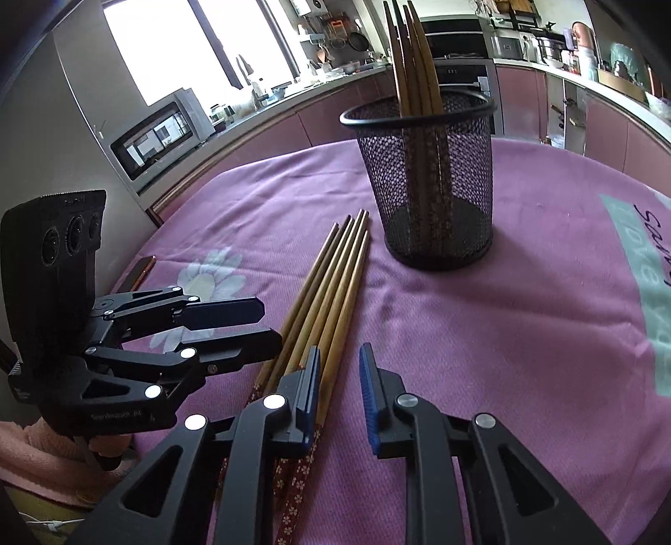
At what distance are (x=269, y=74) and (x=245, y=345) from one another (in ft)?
7.216

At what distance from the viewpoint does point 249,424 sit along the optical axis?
0.065 metres

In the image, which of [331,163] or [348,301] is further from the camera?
[331,163]

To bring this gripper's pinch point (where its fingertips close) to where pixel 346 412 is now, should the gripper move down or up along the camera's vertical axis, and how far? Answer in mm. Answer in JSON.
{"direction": "down", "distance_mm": 22}

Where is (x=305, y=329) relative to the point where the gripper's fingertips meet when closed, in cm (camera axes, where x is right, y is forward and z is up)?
(-1.9, 1.7, 1.3)

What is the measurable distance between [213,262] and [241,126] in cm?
69.3

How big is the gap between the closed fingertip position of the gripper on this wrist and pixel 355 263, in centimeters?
7.1

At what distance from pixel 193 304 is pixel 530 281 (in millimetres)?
205

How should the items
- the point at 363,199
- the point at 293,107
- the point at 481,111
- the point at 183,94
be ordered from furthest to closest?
the point at 293,107, the point at 183,94, the point at 363,199, the point at 481,111

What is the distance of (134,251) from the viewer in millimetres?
453

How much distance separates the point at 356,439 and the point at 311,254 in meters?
0.140

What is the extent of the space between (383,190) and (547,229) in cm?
12.6

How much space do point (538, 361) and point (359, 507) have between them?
10.5 centimetres

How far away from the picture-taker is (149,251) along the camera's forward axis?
1.228 ft

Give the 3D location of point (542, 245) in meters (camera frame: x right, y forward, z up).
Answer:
(0.136, 0.129, 0.029)

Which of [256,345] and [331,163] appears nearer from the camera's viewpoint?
[256,345]

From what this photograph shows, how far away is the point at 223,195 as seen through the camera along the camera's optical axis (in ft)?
1.292

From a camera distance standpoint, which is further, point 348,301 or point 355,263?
point 355,263

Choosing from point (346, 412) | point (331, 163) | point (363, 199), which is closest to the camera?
point (346, 412)

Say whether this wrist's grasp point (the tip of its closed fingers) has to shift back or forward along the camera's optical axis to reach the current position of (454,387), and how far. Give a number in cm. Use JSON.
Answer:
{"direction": "back", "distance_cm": 2.7}

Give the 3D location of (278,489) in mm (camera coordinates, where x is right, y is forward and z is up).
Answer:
(-26, 89, -91)

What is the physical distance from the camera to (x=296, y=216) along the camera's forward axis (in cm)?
24.9

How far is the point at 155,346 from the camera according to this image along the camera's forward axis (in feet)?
0.640

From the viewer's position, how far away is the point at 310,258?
0.198 metres

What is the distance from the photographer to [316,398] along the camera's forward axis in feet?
0.291

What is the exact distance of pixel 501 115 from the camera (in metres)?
1.373

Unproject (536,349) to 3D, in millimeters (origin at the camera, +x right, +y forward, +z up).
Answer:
(97, 95, -29)
